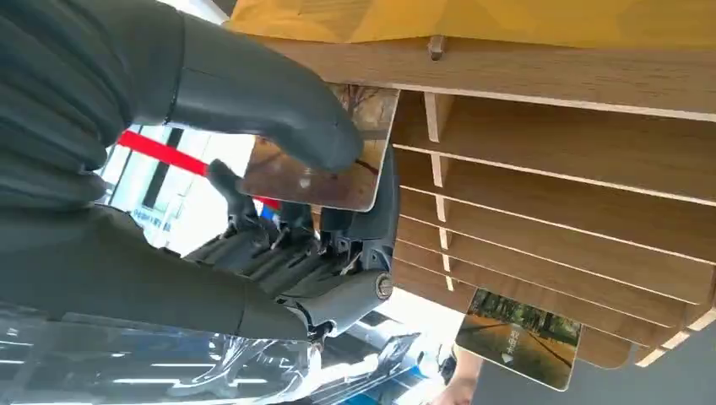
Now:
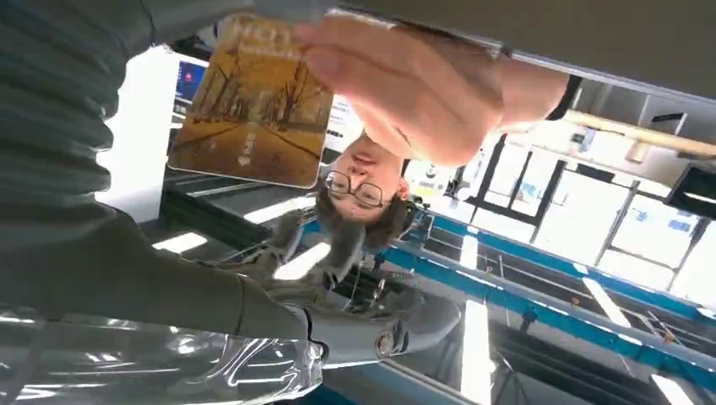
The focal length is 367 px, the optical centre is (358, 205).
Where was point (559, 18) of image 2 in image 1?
out of view
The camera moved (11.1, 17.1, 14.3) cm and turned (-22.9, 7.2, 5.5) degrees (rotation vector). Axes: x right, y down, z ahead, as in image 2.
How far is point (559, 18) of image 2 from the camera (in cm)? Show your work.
Same point in image 1: out of view, so can't triangulate
Depth by eye ≈ 15.3 cm
